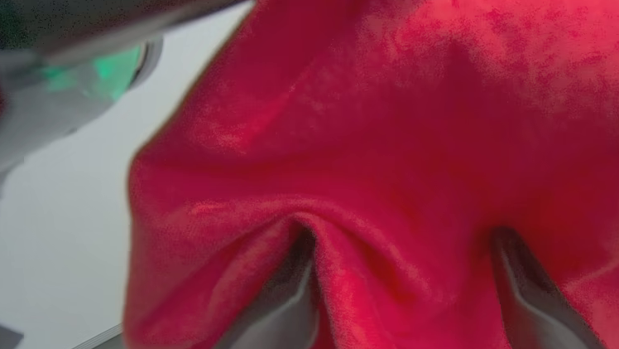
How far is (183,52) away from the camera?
551 millimetres

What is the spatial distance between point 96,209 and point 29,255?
0.09 meters

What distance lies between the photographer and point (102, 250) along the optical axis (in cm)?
58.4

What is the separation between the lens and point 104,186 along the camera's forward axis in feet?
1.83

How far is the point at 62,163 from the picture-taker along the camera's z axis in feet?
1.70

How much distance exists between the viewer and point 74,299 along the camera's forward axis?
1.920 ft

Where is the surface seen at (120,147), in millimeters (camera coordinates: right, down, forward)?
(-225, -30, 552)

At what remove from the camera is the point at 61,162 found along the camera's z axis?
519 mm

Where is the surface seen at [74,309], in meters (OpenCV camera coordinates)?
(-0.305, 0.179, 0.589)

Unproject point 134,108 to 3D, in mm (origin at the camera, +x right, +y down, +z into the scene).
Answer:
(-205, -78, 543)

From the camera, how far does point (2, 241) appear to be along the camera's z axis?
0.51 metres

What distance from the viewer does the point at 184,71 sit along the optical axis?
55.9 cm

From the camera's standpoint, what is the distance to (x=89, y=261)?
1.899 feet
